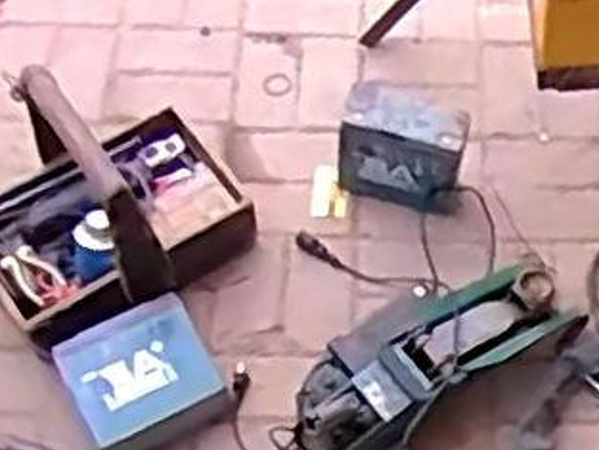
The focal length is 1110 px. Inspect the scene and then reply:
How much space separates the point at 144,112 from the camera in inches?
68.53

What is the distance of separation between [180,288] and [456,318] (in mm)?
380

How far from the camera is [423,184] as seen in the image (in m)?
1.58

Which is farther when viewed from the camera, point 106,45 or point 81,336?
point 106,45

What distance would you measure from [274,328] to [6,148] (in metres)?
0.48

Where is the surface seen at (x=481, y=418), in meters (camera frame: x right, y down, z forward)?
(0.243, 0.259, 1.465)

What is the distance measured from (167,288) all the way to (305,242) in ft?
0.69

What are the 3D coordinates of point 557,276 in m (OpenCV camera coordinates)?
(0.375, 0.074, 1.585)

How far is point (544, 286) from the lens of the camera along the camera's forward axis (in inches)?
56.33

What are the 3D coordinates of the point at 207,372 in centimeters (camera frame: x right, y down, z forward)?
(-11.6, 18.9, 144.6)

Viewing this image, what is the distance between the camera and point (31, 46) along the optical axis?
1760mm

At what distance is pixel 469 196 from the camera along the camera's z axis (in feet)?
5.32

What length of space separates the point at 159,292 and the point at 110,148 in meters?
0.23

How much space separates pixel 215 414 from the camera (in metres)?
1.46

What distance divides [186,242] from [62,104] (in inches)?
9.53

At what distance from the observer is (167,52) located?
5.778 ft

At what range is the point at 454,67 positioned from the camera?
1767 mm

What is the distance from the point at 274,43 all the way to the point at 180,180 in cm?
32.9

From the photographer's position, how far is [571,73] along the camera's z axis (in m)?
1.34

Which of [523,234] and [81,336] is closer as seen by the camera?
[81,336]
